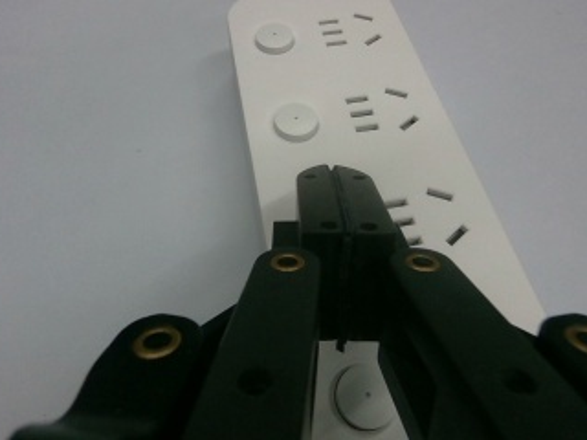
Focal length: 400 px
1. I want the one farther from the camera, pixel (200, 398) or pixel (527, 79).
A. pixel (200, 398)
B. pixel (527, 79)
B.
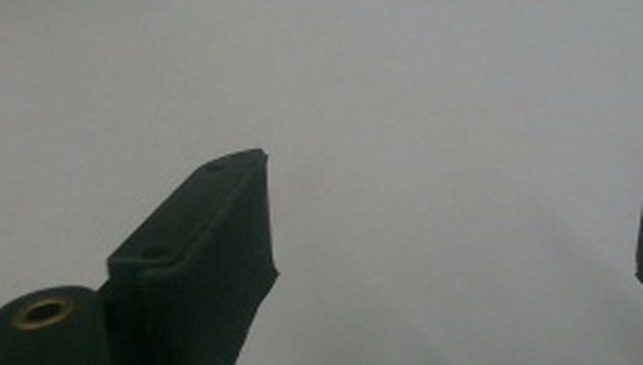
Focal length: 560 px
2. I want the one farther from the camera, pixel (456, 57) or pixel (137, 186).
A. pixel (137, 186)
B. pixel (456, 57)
B.
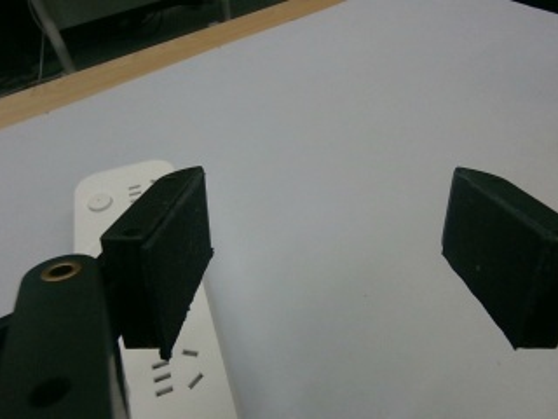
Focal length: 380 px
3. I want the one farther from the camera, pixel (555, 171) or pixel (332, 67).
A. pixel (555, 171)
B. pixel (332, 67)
B.
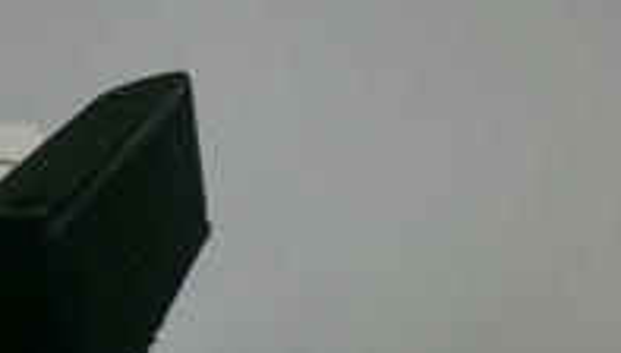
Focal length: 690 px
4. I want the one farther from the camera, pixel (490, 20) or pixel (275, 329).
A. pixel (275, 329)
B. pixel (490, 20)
B.
